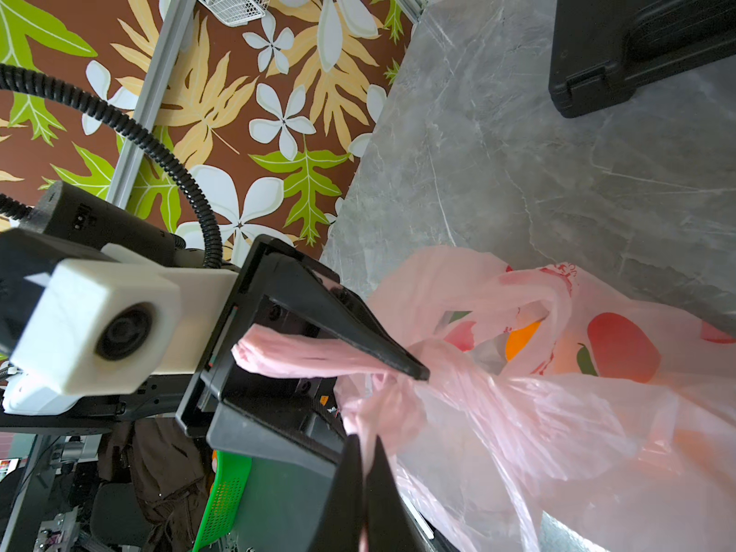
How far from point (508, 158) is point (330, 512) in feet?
1.604

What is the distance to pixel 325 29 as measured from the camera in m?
0.651

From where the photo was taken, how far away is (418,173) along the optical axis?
1.917 feet

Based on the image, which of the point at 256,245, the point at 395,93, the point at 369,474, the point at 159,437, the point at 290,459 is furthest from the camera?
the point at 159,437

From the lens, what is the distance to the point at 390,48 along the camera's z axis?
75.0 centimetres

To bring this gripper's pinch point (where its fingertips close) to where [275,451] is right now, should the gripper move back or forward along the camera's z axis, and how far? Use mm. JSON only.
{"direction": "forward", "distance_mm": 37}

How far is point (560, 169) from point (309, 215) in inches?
21.43

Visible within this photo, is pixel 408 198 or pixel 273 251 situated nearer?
pixel 273 251

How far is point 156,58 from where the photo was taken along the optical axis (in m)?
0.491

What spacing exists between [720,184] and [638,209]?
5.8 cm

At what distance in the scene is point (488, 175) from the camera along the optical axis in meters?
0.474

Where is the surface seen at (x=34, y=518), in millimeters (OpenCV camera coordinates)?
(-732, 495, 657)

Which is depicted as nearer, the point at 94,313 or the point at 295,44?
the point at 94,313

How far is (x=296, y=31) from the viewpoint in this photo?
0.620 metres

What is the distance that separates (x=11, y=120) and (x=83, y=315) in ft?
2.010

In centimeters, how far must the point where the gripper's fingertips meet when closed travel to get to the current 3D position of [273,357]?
5.7

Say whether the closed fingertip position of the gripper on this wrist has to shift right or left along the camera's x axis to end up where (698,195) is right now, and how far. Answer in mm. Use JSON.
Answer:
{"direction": "right", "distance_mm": 316}

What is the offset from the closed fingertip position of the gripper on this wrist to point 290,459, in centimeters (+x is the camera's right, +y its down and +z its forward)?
(-3.1, 2.2, 3.5)

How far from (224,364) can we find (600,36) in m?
0.464

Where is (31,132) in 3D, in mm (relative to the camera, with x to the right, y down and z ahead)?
(-513, -203, 455)

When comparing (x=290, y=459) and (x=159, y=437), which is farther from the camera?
(x=159, y=437)

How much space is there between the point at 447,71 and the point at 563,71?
0.941ft

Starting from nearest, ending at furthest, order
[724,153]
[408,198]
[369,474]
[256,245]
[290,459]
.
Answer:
[369,474] → [290,459] → [256,245] → [724,153] → [408,198]

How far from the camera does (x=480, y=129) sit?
503 mm

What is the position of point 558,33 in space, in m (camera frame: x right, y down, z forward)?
(0.226, -0.269, 0.374)

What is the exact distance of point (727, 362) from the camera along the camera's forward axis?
23.9 cm

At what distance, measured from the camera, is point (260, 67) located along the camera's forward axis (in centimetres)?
60.5
